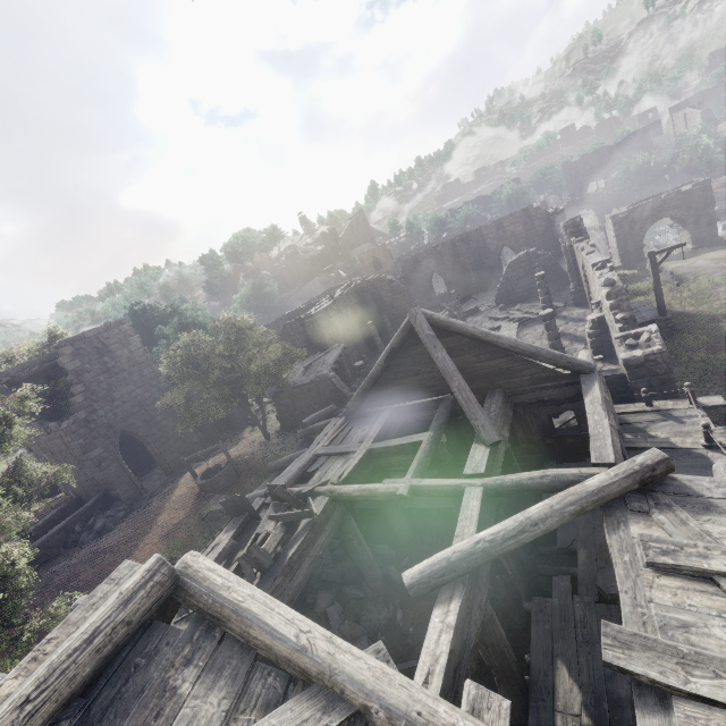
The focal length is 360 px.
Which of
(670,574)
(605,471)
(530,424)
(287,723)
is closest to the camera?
(287,723)

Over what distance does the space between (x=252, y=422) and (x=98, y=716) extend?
2517 centimetres

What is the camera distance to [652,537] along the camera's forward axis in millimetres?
5191

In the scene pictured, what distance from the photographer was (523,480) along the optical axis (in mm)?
7309

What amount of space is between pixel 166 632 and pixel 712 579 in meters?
6.51

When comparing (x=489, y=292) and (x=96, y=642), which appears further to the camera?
(x=489, y=292)

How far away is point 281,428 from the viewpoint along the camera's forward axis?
73.5 feet

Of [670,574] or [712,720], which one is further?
[670,574]

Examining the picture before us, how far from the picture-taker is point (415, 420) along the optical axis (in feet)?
43.3

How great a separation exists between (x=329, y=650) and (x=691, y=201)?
44993 millimetres

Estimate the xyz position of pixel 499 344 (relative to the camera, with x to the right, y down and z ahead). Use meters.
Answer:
(4.04, -0.55, 10.73)

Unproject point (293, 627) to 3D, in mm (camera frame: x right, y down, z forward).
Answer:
(-708, 2688, 3684)

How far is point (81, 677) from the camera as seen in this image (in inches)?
126

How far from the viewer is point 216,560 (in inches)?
335

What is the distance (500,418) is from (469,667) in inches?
244

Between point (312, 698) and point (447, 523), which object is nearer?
point (312, 698)

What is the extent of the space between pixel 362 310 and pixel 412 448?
28.4 m

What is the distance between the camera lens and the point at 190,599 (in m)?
3.90

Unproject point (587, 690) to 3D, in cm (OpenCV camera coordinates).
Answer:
(391, 572, 634)

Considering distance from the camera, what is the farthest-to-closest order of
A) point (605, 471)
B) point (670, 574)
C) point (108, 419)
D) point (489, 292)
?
point (489, 292) > point (108, 419) > point (605, 471) > point (670, 574)

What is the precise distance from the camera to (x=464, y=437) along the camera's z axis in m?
12.7

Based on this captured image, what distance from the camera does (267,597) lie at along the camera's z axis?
3.95m

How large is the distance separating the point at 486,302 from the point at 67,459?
35301mm
